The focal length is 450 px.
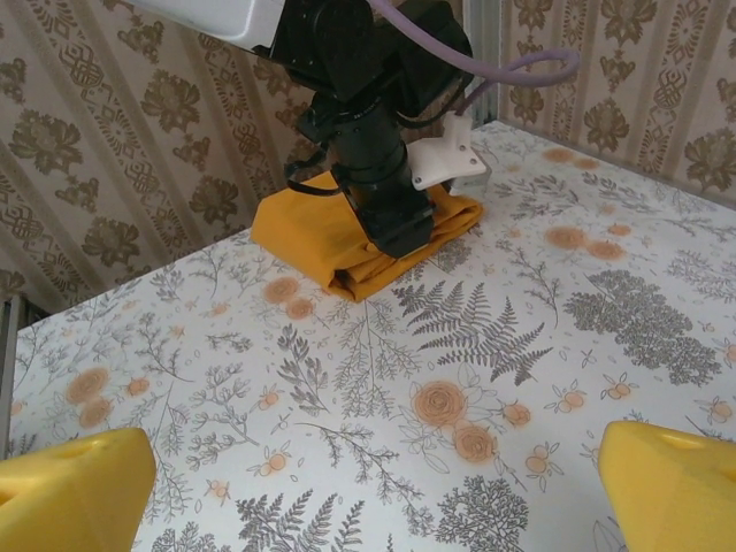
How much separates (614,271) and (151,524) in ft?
1.434

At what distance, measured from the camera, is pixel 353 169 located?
14.15 inches

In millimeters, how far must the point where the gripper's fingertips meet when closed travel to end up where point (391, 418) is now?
262

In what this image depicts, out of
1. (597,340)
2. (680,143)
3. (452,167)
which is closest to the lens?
(597,340)

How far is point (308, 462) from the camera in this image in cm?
32.7

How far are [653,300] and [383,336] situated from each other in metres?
0.238

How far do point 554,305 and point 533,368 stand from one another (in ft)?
0.245

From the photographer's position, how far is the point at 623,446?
0.086m

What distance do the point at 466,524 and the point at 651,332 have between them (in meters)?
0.218

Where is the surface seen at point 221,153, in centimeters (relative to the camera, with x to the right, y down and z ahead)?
(-19.9, -16.2, 59.3)

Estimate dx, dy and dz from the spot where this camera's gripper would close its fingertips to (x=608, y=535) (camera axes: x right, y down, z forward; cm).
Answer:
(13.9, 11.8, 16.9)

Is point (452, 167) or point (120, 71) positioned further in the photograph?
point (120, 71)

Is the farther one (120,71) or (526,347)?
(120,71)

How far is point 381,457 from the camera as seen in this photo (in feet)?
1.056

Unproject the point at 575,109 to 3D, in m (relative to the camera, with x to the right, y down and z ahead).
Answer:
(0.285, -0.232, 0.623)

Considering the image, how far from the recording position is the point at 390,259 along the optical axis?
45.5 cm

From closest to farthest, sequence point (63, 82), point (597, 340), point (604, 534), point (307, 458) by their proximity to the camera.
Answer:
point (604, 534)
point (307, 458)
point (597, 340)
point (63, 82)

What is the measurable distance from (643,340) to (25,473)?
0.398 m

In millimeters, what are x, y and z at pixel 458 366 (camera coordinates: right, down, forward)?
(72, 75, 370)

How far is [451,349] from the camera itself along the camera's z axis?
38.5cm

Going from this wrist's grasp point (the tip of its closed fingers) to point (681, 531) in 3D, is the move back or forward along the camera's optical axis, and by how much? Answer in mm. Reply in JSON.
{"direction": "back", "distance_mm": 22}

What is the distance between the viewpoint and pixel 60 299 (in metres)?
0.583

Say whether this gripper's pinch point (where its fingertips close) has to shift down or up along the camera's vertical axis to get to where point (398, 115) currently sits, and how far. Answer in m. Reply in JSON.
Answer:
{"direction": "up", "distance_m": 0.161}

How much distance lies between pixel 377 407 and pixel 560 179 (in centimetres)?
37.5

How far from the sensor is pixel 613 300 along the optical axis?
395 millimetres

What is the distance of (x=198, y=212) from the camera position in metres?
0.618
